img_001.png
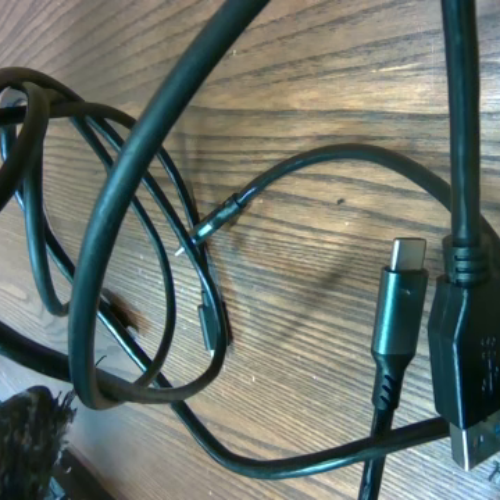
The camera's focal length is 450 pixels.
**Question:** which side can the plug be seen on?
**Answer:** right

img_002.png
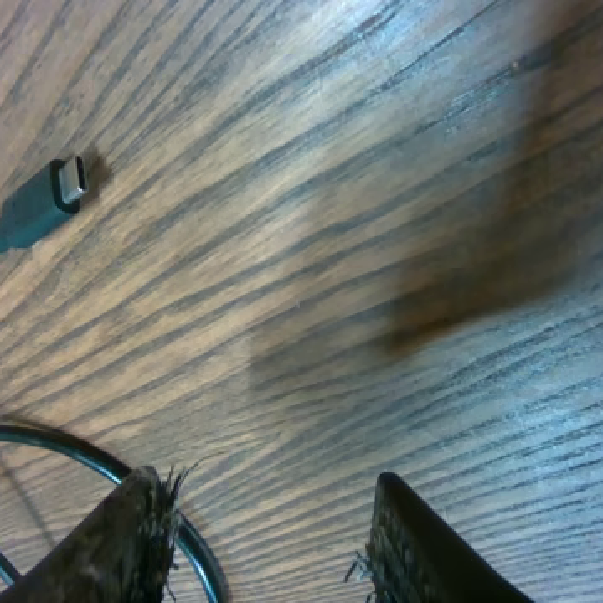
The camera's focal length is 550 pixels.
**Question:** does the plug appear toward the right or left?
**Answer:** left

